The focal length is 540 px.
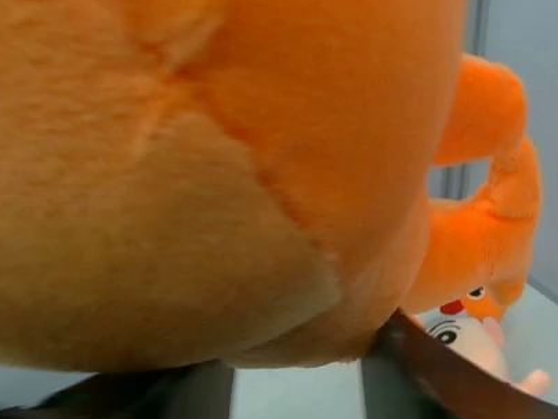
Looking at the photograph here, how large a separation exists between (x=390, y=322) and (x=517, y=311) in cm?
64.9

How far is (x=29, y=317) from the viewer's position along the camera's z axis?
7.3cm

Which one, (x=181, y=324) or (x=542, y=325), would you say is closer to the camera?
(x=181, y=324)

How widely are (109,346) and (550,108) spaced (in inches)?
26.33

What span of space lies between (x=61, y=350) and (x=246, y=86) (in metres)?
0.045

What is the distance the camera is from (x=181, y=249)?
7.1cm

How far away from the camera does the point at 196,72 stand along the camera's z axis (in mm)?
61

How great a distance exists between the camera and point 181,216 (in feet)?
0.222

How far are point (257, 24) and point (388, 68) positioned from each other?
0.058ft

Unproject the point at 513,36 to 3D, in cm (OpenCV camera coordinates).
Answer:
(28.8, -21.2, 65.0)

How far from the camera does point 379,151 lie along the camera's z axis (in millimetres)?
72

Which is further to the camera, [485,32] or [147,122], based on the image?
[485,32]

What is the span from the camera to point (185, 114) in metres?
0.062

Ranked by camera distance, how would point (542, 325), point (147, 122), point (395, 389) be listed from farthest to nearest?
1. point (542, 325)
2. point (395, 389)
3. point (147, 122)

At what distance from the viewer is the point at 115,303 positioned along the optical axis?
73 mm

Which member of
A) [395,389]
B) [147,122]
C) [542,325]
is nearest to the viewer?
[147,122]

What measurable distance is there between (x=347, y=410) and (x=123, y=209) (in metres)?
0.570

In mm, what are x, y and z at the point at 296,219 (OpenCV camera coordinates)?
(2, 1, 71)

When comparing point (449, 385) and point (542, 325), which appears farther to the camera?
point (542, 325)

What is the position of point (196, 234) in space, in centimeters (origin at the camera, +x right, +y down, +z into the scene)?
(-1.0, 0.3, 7.0)

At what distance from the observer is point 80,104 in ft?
0.201

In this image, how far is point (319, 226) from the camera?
0.073 meters

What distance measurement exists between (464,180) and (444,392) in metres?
0.784
